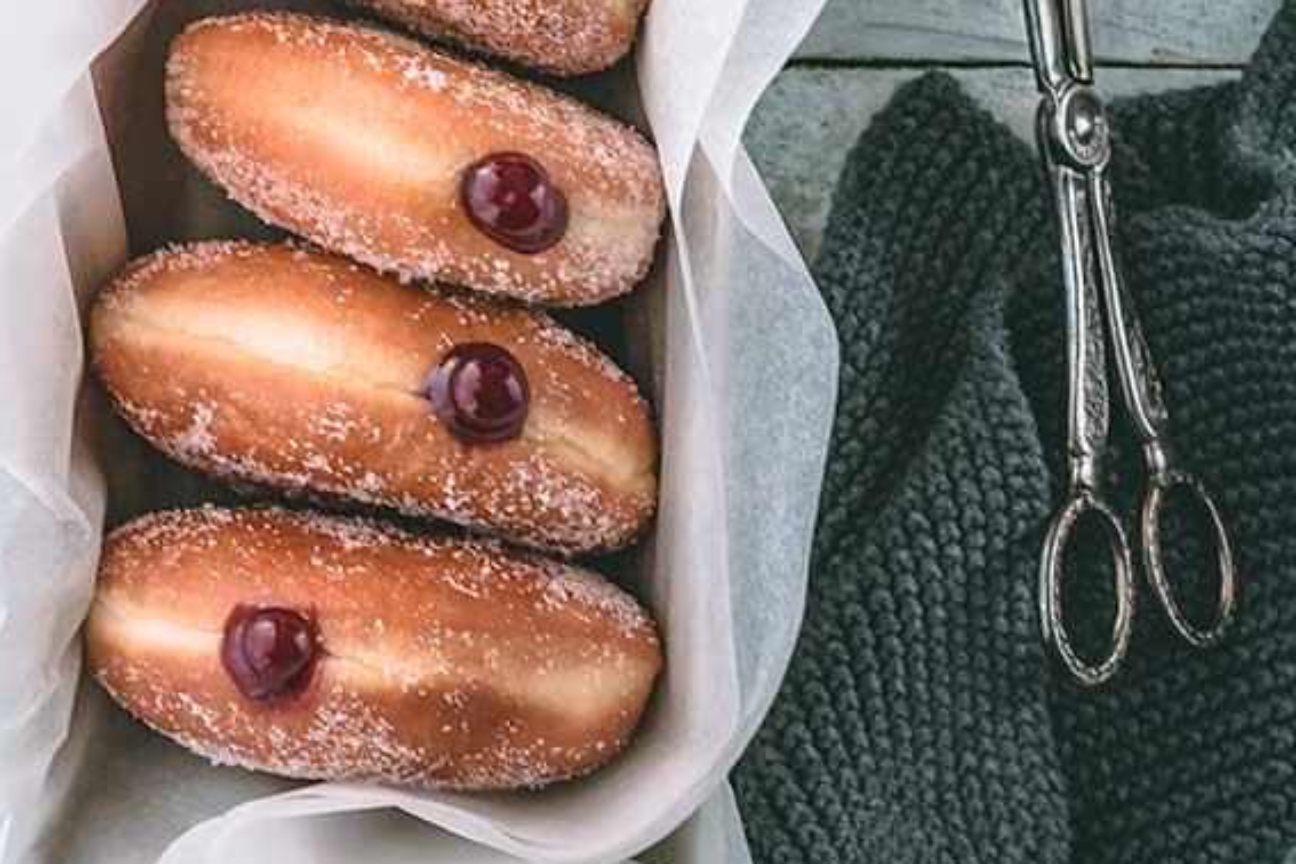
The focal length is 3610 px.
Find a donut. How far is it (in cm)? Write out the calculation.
Location: (364, 650)
Endpoints: (90, 613), (652, 686)
Apparent span = sqrt((652 - 90)**2 + (686 - 613)**2) = 567 px
Real span ~ 8.6 cm
Distance from the camera = focal length * real span / apparent span = 3610 * 8.6 / 567 = 54.8 cm
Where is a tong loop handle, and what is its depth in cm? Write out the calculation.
Location: (1057, 586)
Endpoints: (1082, 485), (1091, 689)
Apparent span = sqrt((1091 - 1082)**2 + (689 - 485)**2) = 204 px
Real span ~ 3.3 cm
Distance from the camera = focal length * real span / apparent span = 3610 * 3.3 / 204 = 58.4 cm
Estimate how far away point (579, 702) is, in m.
0.548
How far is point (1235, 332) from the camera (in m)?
0.599
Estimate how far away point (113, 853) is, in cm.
56.7
